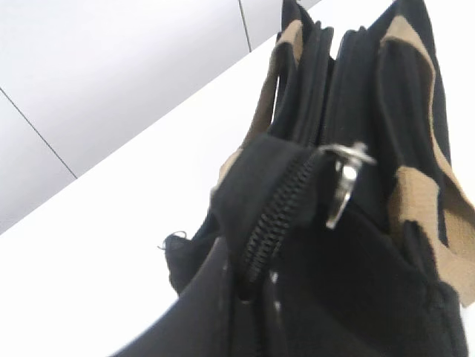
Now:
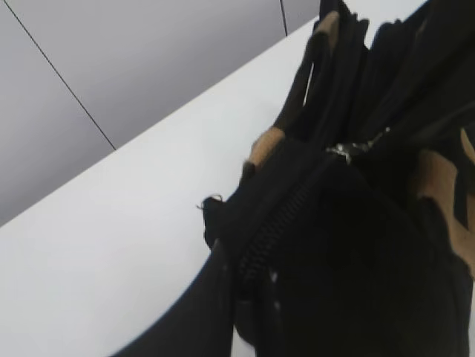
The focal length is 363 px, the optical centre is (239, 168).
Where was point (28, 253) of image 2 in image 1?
out of view
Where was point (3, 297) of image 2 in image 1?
out of view
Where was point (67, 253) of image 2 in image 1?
out of view
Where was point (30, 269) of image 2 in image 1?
out of view
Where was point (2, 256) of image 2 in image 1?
out of view
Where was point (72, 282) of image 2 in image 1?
out of view
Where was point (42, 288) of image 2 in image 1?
out of view
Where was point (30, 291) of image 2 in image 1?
out of view
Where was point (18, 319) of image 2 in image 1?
out of view
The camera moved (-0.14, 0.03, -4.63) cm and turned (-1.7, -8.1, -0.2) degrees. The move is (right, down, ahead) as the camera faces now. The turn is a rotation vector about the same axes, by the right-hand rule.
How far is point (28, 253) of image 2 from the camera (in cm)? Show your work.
In image 1: out of view, so can't triangulate
Depth ≈ 38.1 cm
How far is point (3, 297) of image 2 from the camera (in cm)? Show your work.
In image 1: out of view, so can't triangulate
Depth ≈ 36.0 cm
